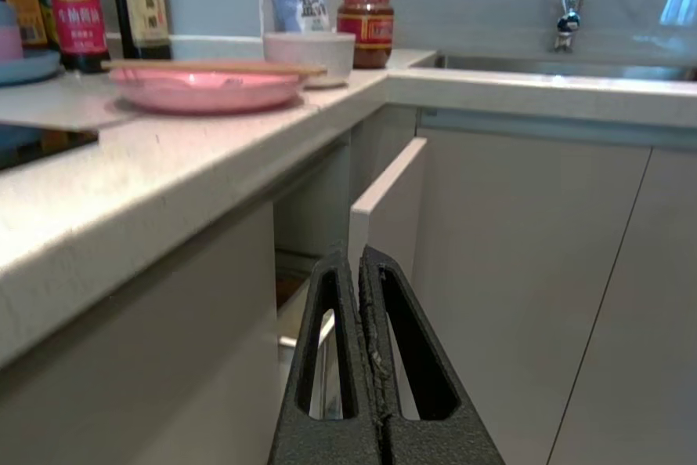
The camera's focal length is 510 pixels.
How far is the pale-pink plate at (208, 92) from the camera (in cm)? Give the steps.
Real size ≈ 16.6 cm
Edge pixels: (121, 90), (297, 95)
Apparent size = √((297 - 121)² + (95 - 90)²) = 176 px
Distance = focal length · real size / apparent size = 510 · 16.6 / 176 = 48.1 cm
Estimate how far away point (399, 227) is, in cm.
64.2
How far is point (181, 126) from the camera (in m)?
0.428
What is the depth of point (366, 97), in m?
0.665
